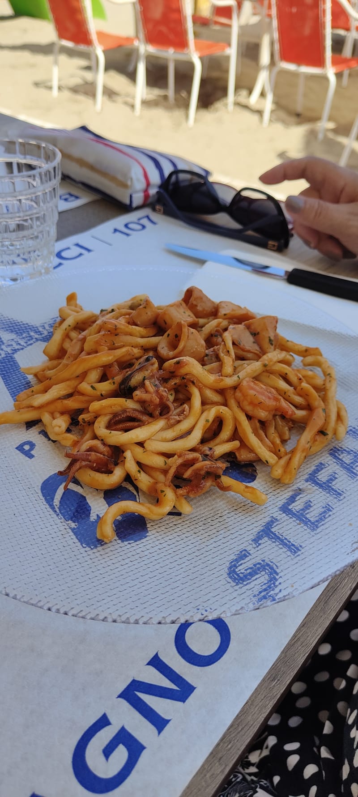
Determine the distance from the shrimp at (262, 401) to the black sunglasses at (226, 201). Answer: The segment joining the shrimp at (262, 401) and the black sunglasses at (226, 201) has a length of 0.364 metres.
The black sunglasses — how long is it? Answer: The real-world length of the black sunglasses comes to approximately 0.130 metres.
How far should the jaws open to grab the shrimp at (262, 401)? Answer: The shrimp at (262, 401) is roughly 0.021 metres across.
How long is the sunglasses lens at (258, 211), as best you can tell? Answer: Based on the photo, the length of the sunglasses lens at (258, 211) is estimated at 0.059 metres.
